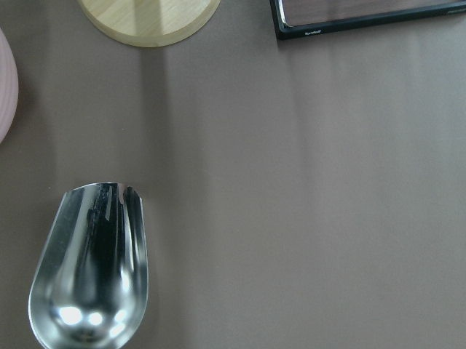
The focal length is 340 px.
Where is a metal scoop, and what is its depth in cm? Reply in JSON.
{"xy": [88, 296], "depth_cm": 28.0}
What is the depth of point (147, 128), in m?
0.33
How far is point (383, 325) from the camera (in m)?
0.32
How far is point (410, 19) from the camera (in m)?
0.34
